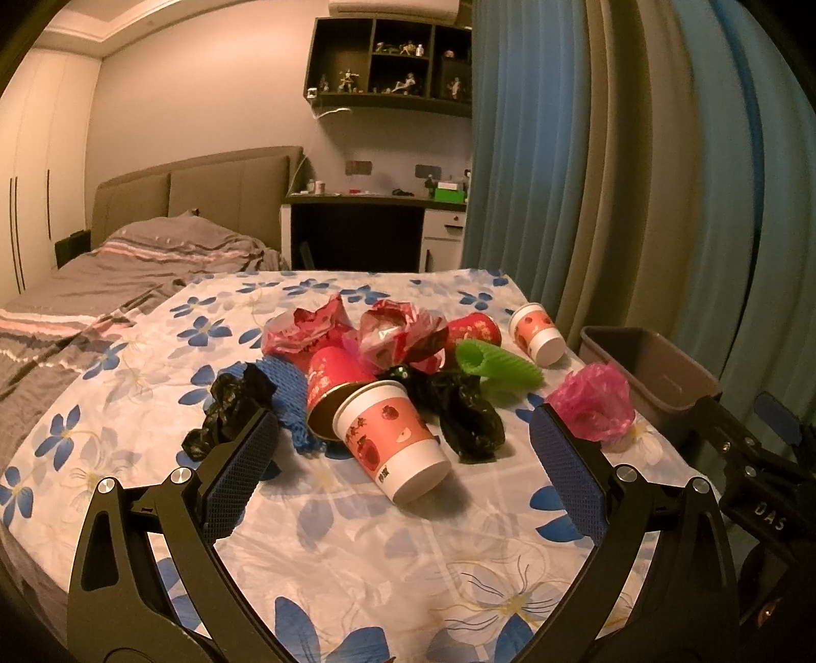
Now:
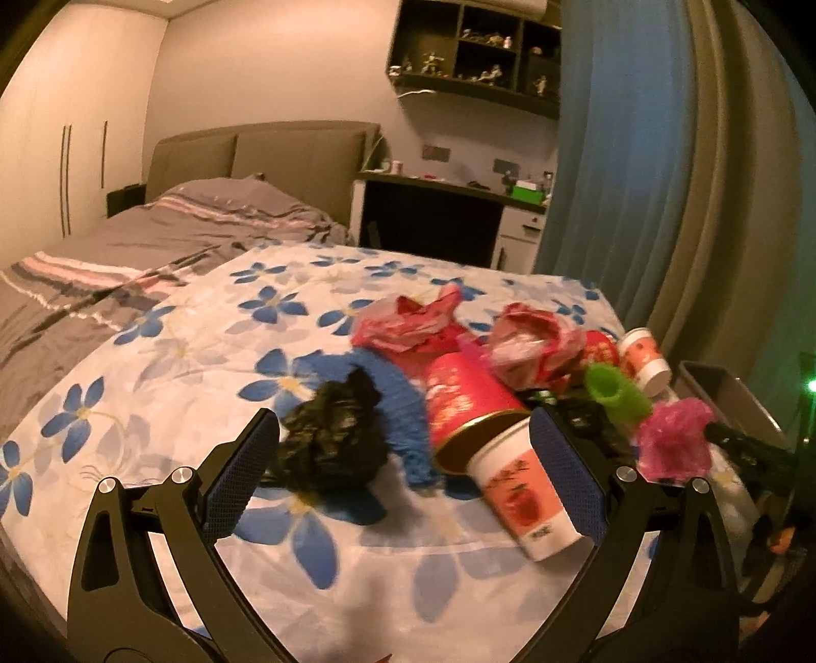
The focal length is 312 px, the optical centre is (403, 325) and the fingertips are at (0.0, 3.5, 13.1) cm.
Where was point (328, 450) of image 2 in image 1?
[224, 420]
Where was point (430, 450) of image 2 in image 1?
[306, 421]
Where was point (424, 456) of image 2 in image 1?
[303, 426]
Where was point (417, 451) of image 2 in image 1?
[299, 423]
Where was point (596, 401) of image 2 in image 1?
[467, 372]
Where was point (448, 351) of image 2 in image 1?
[325, 346]
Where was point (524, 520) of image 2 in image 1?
[371, 466]
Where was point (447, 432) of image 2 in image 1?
[312, 404]
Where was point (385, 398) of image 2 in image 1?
[282, 390]
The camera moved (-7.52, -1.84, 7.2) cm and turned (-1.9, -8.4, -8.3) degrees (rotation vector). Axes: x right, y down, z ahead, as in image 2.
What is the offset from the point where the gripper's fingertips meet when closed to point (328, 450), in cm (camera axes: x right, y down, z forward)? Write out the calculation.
Match in image 1: (224, 420)
Lens distortion: large, but it mostly cancels out here
Corrected for the turn = (224, 420) rotated by (1.9, 8.4, 8.3) degrees = (272, 381)
Disparity in y = 381 - 450 = -69 px
Pixels from centre = 381 - 325 = 56 px
Depth = (focal length · move down - pixels from centre · move ahead) / disparity = (312 · (-1.84) - 56 · 7.2) / (-69) = (-574.08 - 403.2) / (-69) = -977.28 / (-69) = 14.2 cm
Right of the camera ≈ -3.7 cm
Down from the camera ≈ 6.2 cm
Offset = (right, down, depth) - fingertips = (-3.7, 6.2, 14.2) - (0.0, 3.5, 13.1) = (-3.7, 2.7, 1.1) cm
Would the fingertips close on that exact spot? no
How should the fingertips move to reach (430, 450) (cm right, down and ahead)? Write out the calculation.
Match in image 1: (306, 421)
Lens distortion: too large to triangulate
Estimated depth ≈ 20.1 cm
Right of the camera ≈ 1.9 cm
Down from the camera ≈ 8.6 cm
Offset = (right, down, depth) - fingertips = (1.9, 8.6, 20.1) - (0.0, 3.5, 13.1) = (1.9, 5.1, 7.0) cm
Would the fingertips close on that exact spot? no
